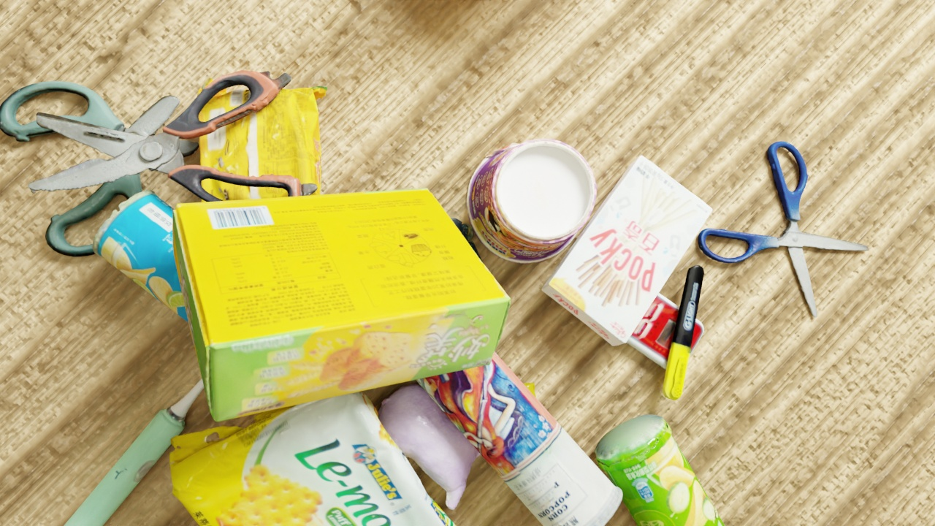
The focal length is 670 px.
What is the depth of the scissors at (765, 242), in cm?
63.7
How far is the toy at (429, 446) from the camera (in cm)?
59.4
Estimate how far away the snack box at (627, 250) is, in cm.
60.1
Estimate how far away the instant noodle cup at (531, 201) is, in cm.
57.5
